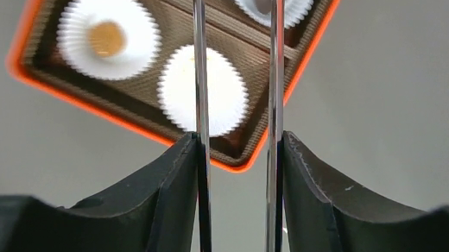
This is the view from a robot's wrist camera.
(1) If someone wants to set a spoon beside the frilled white paper cup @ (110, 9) on the side opposite the gripper, which side, left or right, in the camera's view should they use?
Solution: left
(2) Sharing only one half of the picture, left or right, which half would mostly leave out the frilled white paper cup?
Solution: right
